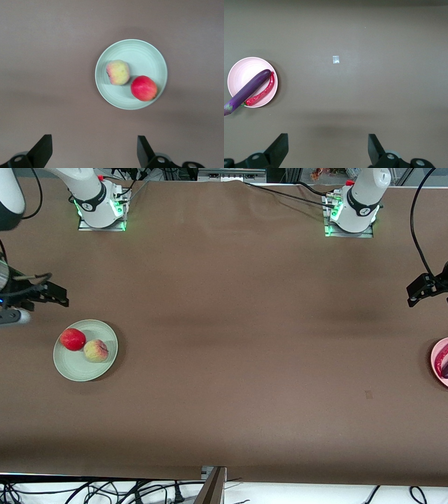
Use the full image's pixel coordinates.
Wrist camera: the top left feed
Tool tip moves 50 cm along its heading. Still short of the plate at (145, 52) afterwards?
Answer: no
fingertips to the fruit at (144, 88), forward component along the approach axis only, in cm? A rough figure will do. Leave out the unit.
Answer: 25
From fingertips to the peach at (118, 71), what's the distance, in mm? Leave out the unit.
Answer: 259
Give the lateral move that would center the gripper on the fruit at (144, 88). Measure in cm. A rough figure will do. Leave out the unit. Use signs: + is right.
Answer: 12
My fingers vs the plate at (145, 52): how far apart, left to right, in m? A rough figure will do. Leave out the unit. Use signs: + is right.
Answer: 0.14
